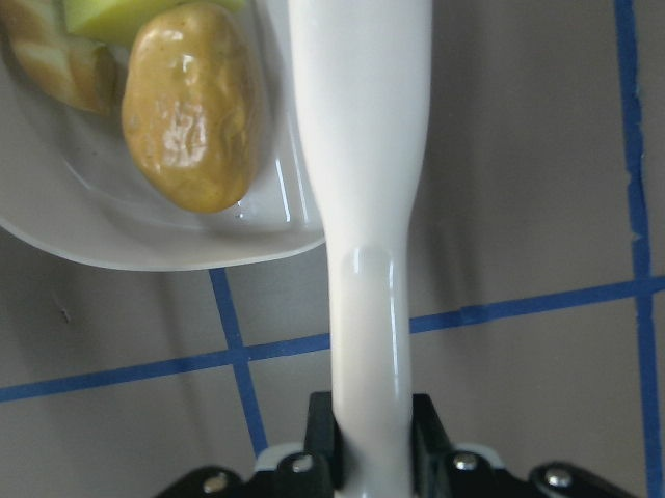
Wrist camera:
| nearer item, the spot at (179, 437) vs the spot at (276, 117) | the spot at (276, 117) |
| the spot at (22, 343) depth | 11.8 inches |
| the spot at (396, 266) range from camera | 5.6 inches |
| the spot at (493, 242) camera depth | 10.5 inches |
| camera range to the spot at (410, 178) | 5.8 inches |
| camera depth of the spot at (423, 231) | 10.6 inches |
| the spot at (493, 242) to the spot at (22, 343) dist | 11.5 inches |
